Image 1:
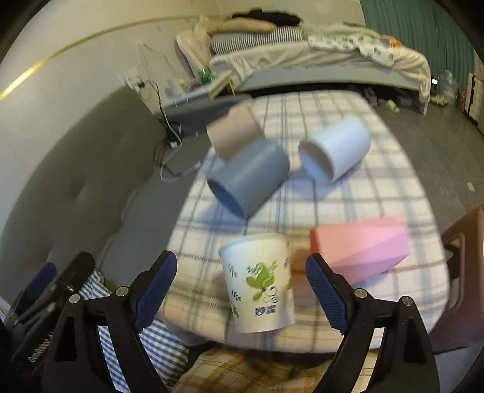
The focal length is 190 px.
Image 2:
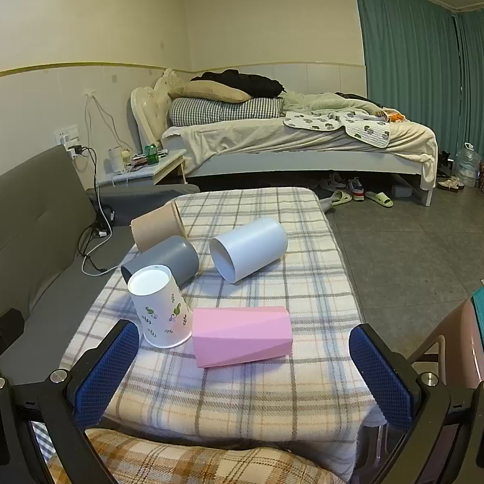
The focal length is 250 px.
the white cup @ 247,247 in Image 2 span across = 67 millimeters
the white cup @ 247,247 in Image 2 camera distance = 343 millimeters
